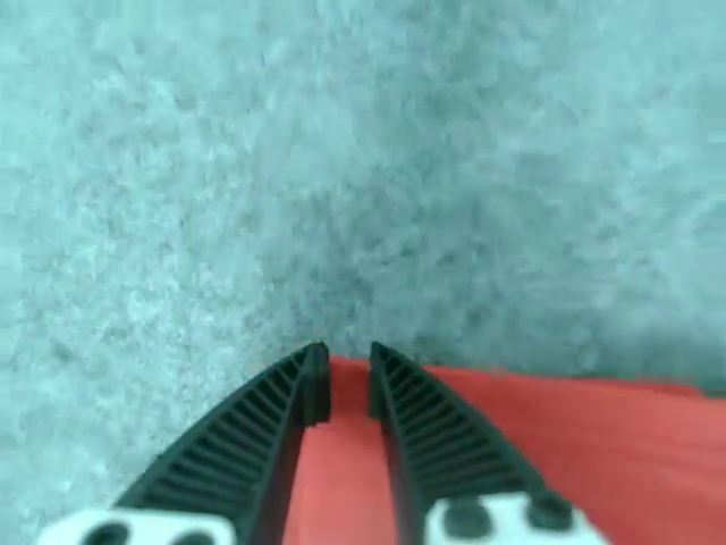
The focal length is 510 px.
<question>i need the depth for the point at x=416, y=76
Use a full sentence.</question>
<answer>The camera is separated from the point at x=416, y=76 by 13.9 cm.</answer>
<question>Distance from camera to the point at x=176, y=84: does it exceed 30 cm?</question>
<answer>no</answer>
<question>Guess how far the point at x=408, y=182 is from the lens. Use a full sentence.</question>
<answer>The point at x=408, y=182 sits 13.8 cm from the camera.</answer>
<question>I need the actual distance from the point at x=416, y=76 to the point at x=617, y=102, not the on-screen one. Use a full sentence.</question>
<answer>A string stretched from the point at x=416, y=76 to the point at x=617, y=102 would measure 5.2 cm.</answer>
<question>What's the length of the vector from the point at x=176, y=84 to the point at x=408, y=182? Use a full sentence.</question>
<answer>The point at x=408, y=182 lies at a distance from the point at x=176, y=84 of about 7.3 cm.</answer>
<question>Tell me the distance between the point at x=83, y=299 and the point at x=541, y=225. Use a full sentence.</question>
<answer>As the crow flies, the point at x=83, y=299 to the point at x=541, y=225 is 12.8 cm.</answer>
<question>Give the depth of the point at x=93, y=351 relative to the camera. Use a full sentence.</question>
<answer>Seen from the camera, the point at x=93, y=351 lies at a depth of 14.4 cm.</answer>
